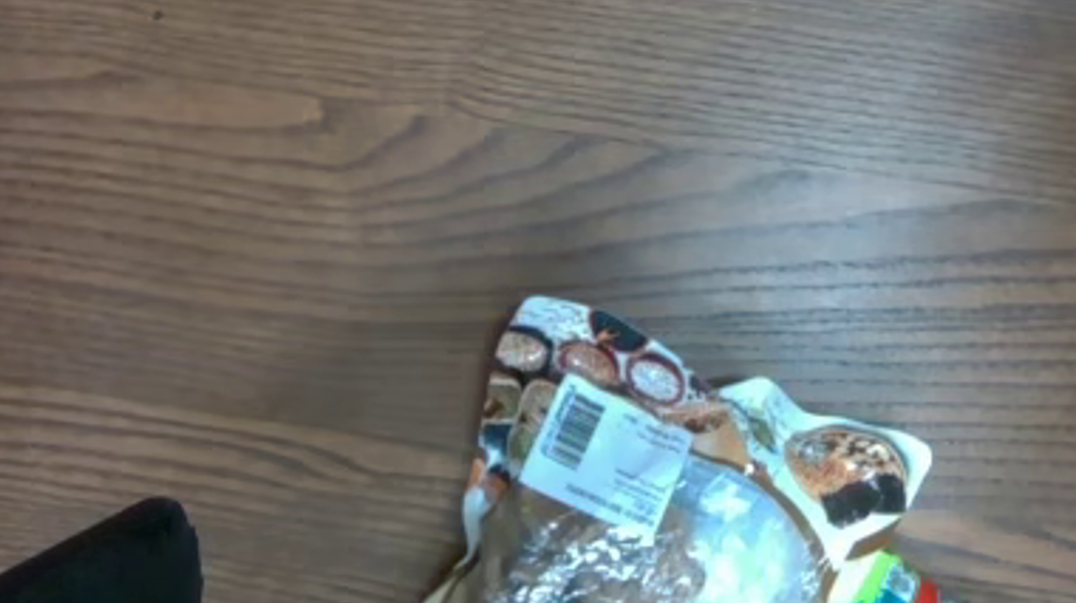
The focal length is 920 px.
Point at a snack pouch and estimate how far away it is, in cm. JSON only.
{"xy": [686, 508], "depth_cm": 30.3}
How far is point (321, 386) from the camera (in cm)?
34.1
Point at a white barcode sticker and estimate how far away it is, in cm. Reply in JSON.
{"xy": [604, 462], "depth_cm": 30.5}
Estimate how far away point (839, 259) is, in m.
0.348
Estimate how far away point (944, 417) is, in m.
0.343
